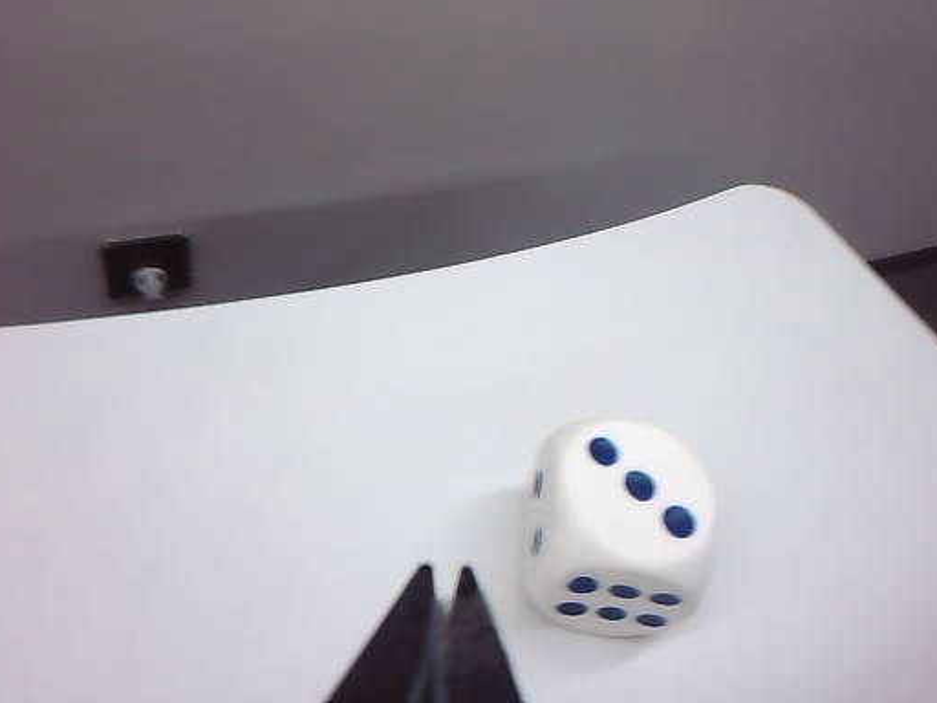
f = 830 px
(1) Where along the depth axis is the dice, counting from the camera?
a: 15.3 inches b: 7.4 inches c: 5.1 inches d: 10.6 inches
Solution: a: 15.3 inches
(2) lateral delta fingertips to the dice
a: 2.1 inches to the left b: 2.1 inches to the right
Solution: b: 2.1 inches to the right
